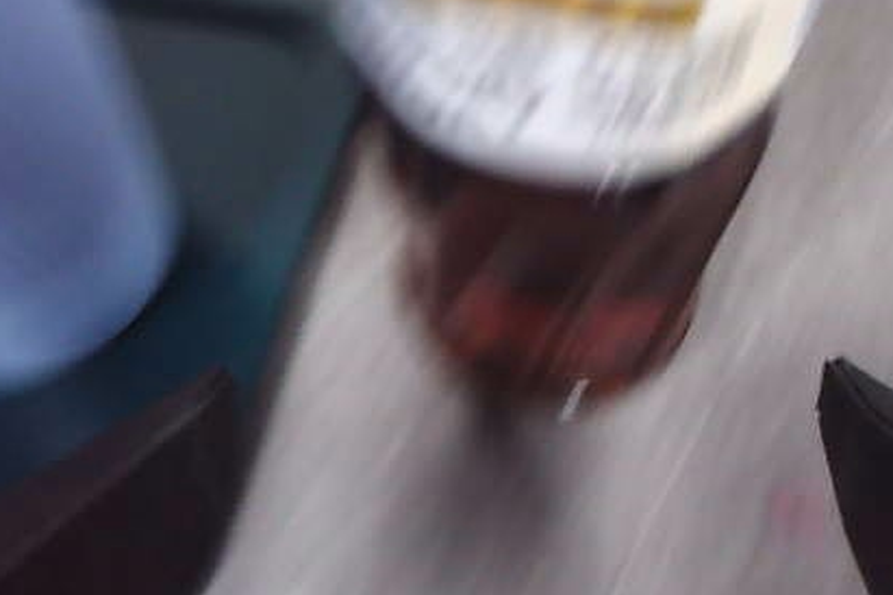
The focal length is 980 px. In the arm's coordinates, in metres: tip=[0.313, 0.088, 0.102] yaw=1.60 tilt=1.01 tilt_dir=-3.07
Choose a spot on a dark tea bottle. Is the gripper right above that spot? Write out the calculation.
Dark tea bottle: pixel (576, 14)
Where the gripper would land: (558, 558)
Offset right in the picture ≈ 0.007 m
Offset up in the picture ≈ 0.016 m
Picture right, in the arm's axes = (cos(yaw), sin(yaw)) = (cos(1.60), sin(1.60)) = (-0.029, 1.000)
Picture up, in the arm's axes = (-sin(yaw), cos(yaw)) = (-1.000, -0.029)
Move = offset right × picture right + offset up × picture up = 0.007 × (-0.029, 1.000) + 0.016 × (-1.000, -0.029) = (-0.016, 0.007) m
Target = tip + move = (0.313, 0.088) + (-0.016, 0.007) = (0.297, 0.095) m
Length of the move = √((-0.016)² + 0.007²) = 0.017 m
Lined up (within 0.02 m)? 0.017 < 0.02, so yes
